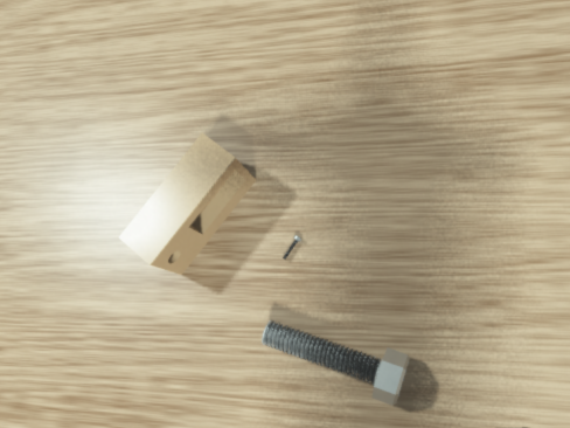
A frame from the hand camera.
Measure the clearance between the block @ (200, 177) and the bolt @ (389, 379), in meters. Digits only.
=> 0.07
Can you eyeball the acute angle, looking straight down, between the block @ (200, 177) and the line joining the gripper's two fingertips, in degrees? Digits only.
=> 49
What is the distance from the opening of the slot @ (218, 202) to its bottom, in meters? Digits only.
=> 0.01
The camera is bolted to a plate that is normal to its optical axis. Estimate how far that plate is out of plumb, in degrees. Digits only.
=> 69
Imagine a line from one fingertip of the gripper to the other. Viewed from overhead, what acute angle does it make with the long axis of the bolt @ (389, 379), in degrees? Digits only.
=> 20
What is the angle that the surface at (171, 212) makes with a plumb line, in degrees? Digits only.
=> 90
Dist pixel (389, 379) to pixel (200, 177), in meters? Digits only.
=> 0.16
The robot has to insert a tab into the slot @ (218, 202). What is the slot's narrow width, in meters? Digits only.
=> 0.02
